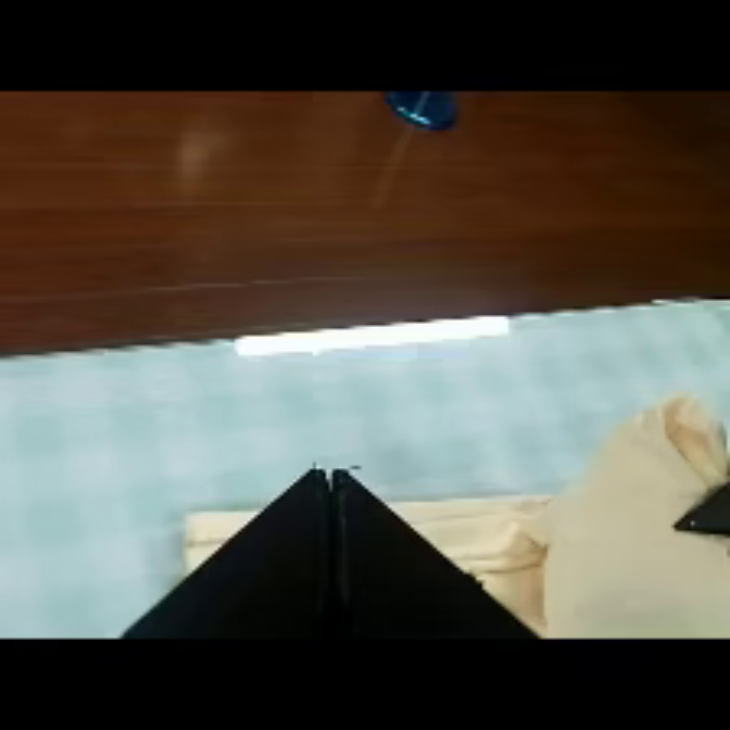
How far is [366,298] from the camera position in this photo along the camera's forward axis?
0.833 metres

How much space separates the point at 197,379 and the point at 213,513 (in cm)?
13.3

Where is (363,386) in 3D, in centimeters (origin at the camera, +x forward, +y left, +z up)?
(78.2, -2.3, -0.8)

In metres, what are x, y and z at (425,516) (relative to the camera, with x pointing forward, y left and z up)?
(0.723, -0.079, -0.128)

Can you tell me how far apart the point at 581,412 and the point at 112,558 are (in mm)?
516

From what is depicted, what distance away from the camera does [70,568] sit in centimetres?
60.1

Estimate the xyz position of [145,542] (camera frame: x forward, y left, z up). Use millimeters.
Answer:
(629, 157, -133)

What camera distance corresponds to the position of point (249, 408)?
72.7 centimetres

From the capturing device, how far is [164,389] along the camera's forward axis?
71.0 cm

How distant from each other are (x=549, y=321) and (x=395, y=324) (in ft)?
0.656

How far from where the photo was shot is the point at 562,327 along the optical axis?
91.9 centimetres

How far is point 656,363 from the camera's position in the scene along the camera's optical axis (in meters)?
0.938

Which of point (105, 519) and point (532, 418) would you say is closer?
point (105, 519)

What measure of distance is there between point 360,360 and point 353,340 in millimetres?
24

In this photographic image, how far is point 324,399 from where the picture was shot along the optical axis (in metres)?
0.759

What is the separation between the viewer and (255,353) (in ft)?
2.503

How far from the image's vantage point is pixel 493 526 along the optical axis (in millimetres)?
737

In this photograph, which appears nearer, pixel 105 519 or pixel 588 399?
pixel 105 519

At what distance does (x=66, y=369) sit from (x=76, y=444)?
7.5 cm

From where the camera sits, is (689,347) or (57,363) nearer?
(57,363)

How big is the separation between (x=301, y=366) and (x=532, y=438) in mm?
253
